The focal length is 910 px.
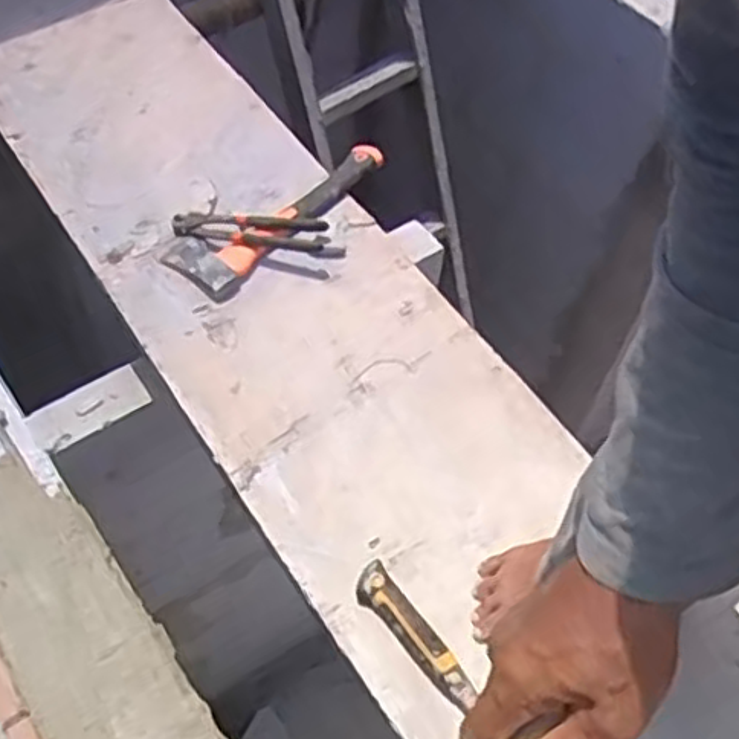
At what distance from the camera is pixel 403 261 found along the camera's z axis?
1.27 meters

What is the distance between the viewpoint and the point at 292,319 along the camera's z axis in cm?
120.4

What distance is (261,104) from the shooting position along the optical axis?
1.41m

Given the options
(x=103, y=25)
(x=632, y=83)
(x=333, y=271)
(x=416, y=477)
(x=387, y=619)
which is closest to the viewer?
(x=387, y=619)

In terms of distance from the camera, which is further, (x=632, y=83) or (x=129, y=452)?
(x=632, y=83)

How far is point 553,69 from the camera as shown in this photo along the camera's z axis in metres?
2.20

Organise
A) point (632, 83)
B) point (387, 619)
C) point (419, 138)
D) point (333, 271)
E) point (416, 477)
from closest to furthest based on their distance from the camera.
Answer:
point (387, 619) < point (416, 477) < point (333, 271) < point (419, 138) < point (632, 83)

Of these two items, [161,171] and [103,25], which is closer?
[161,171]

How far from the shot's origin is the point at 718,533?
0.41m

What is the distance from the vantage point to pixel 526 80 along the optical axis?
7.236ft

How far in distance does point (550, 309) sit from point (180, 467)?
1.42 meters

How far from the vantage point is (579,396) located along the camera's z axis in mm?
2705

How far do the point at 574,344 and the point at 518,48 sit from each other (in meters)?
0.90

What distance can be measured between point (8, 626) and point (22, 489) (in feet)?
0.31

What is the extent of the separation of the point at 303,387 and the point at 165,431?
0.33 m

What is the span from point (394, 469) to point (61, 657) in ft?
1.91

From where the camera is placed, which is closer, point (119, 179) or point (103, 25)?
point (119, 179)

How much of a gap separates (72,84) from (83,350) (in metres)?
1.09

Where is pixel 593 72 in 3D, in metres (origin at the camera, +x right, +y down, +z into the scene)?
(0.546, -0.734, 2.222)

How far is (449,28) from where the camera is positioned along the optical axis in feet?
6.75

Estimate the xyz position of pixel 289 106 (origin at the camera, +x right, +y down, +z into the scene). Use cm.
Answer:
(-15.9, -52.0, 174.3)

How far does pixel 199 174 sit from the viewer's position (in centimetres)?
131.8

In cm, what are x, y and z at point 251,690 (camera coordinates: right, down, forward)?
(-34.4, 90.9, 265.0)
